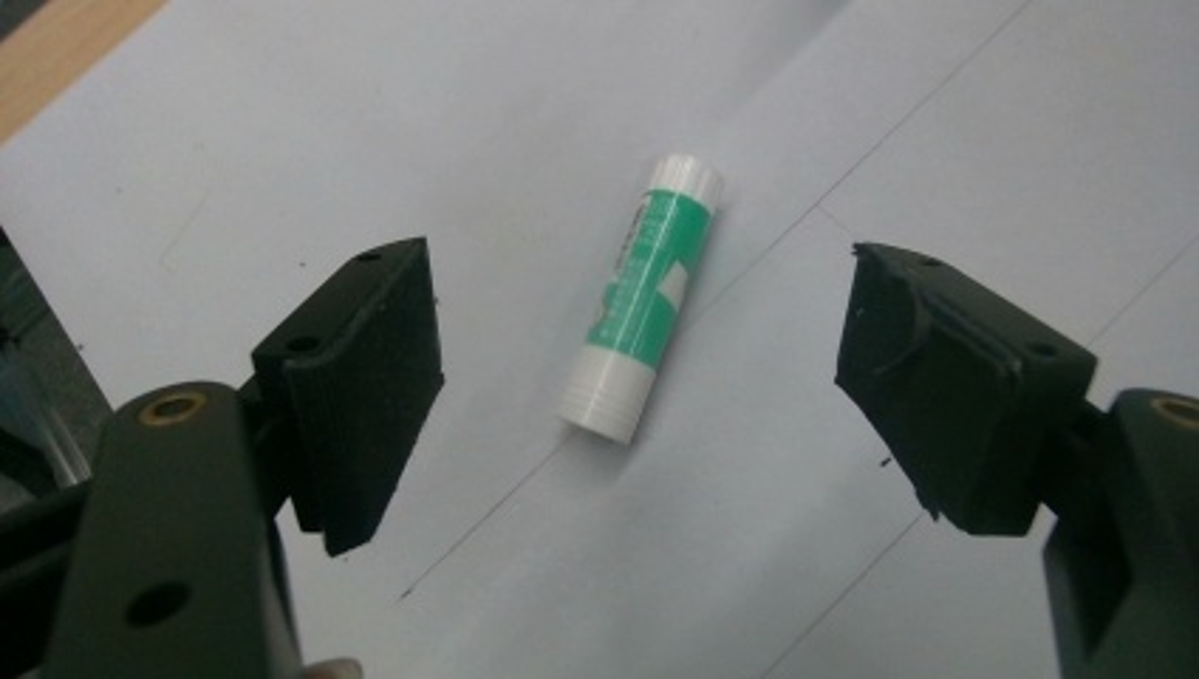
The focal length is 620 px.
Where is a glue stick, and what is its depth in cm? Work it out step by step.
Pixel: (640, 298)
Edge pixels: (591, 430), (696, 158)
Size in the image = √((696 - 591)² + (430 - 158)²) = 292 px
True size ≈ 9.5 cm
Depth = focal length × true size / size in the image = 620 × 9.5 / 292 = 20.2 cm
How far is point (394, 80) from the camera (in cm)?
26.0
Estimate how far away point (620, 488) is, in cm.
20.1
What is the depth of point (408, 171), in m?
0.247
